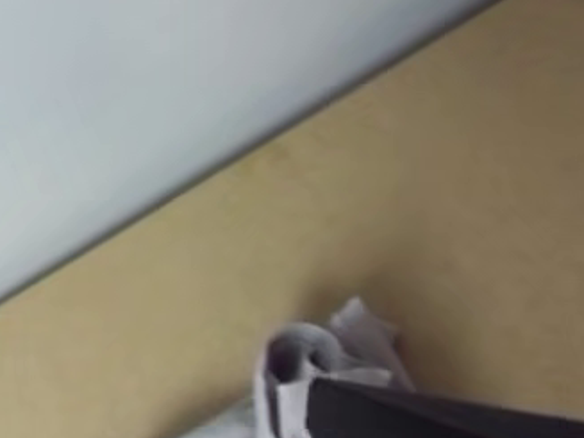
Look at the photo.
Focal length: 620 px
| the surface at [29, 308] camera range | 457 mm |
| the surface at [274, 195] distance to camera | 451 mm |
| the surface at [250, 304] camera distance | 410 mm |
| distance between the surface at [154, 226] and the surface at [436, 27] | 288 mm |
| the surface at [422, 49] observed depth | 486 mm |
| depth to the surface at [27, 127] | 373 mm |
